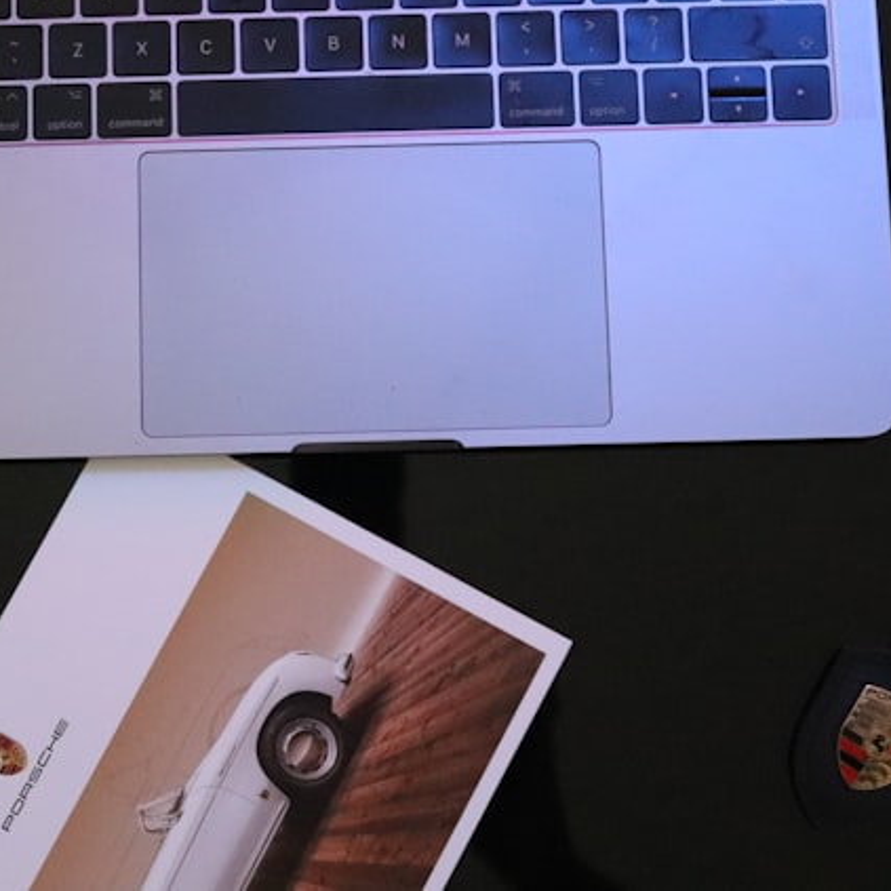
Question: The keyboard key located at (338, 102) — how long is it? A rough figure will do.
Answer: 93 mm

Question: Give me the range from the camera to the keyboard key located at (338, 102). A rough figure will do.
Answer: 686 mm

